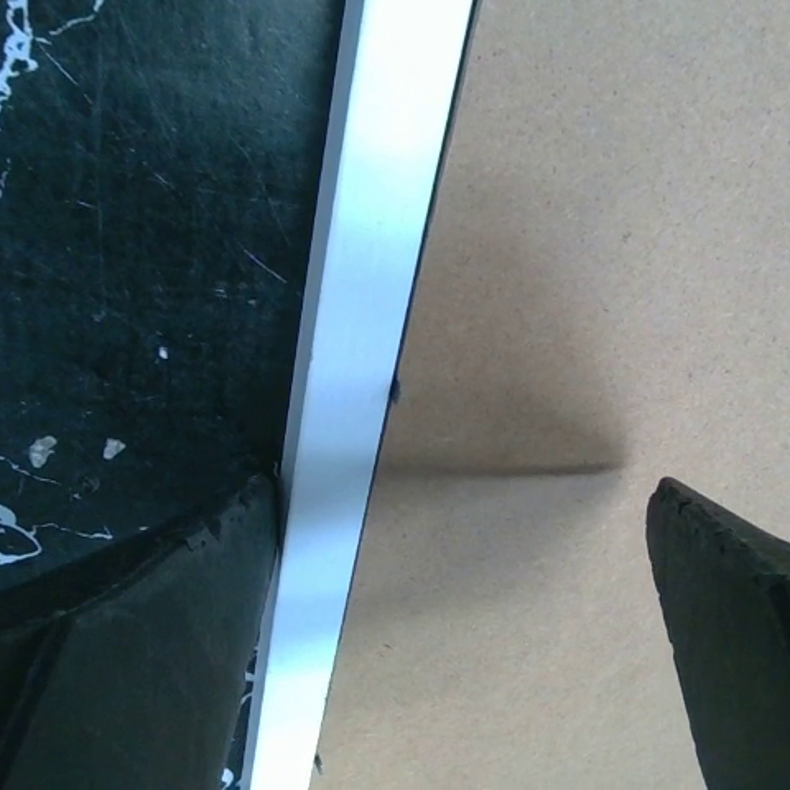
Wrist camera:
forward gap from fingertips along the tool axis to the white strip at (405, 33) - 3.0 centimeters
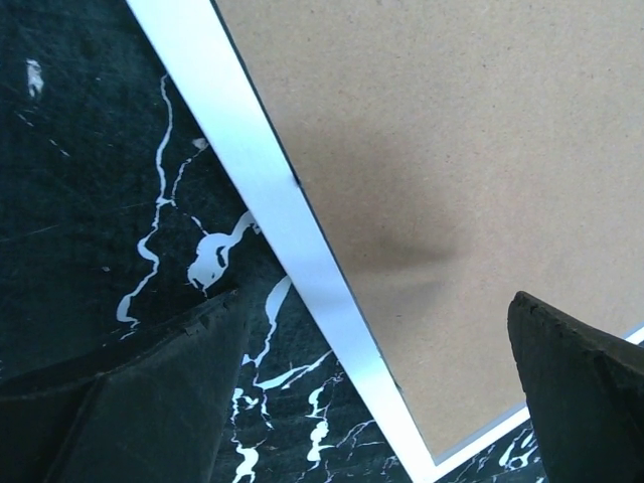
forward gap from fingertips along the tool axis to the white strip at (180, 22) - 2.0 centimeters
